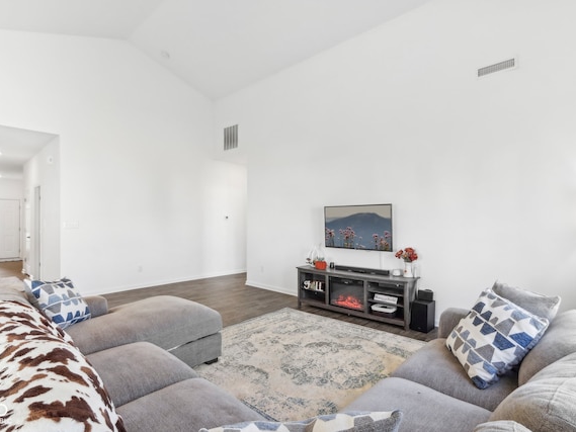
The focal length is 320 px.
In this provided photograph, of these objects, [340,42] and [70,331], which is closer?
[70,331]

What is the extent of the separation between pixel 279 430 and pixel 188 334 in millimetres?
2120

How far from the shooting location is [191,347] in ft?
8.66

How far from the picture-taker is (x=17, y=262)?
32.2ft

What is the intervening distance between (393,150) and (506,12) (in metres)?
1.73

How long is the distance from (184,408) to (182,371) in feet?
1.28

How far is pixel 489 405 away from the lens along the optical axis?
4.73ft

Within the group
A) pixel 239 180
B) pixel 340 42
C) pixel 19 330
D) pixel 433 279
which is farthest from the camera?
pixel 239 180

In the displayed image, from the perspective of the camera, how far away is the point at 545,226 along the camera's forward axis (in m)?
3.13

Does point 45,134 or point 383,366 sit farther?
point 45,134

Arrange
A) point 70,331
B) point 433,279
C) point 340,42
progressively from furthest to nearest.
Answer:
point 340,42, point 433,279, point 70,331

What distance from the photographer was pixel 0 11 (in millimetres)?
4126

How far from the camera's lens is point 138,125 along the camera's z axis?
592cm

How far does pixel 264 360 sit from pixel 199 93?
18.6 ft

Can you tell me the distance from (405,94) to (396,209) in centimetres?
144

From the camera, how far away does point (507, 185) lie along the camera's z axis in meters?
3.32

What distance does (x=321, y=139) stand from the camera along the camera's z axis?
4950 mm

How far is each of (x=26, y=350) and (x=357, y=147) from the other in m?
4.20

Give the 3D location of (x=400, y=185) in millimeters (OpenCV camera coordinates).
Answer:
(1416, -384, 4079)

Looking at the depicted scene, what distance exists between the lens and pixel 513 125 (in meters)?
3.28

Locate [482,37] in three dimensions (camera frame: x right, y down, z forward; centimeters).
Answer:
(206, -189, 343)

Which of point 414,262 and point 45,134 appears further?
point 45,134

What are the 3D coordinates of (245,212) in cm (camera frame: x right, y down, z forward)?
(-101, -7, 774)
